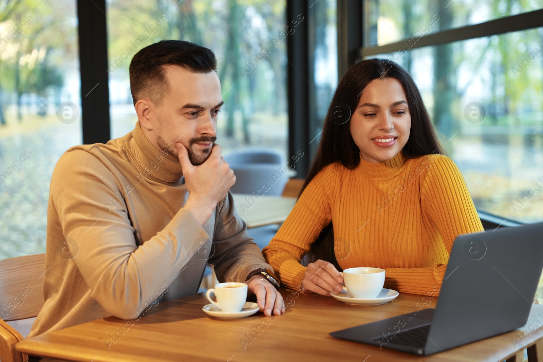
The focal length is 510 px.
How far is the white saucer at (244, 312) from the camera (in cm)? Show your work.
Endpoints: (203, 311), (259, 308)
True span ≈ 13.3 cm
Span in the image = √((259 - 203)² + (311 - 308)²) = 56 px
Depth = focal length × true span / span in the image = 510 × 13.3 / 56 = 121.1 cm
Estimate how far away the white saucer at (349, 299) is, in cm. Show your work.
Endpoints: (330, 293), (398, 295)
True span ≈ 17.4 cm
Span in the image = √((398 - 330)² + (295 - 293)²) = 68 px
Depth = focal length × true span / span in the image = 510 × 17.4 / 68 = 130.5 cm
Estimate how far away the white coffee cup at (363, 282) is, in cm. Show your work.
Endpoints: (343, 279), (384, 279)
True span ≈ 10.5 cm
Span in the image = 384 - 343 = 41 px
Depth = focal length × true span / span in the image = 510 × 10.5 / 41 = 130.6 cm
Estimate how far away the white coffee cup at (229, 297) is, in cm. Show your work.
Endpoints: (206, 297), (246, 297)
True span ≈ 9.5 cm
Span in the image = 246 - 206 = 40 px
Depth = focal length × true span / span in the image = 510 × 9.5 / 40 = 121.1 cm
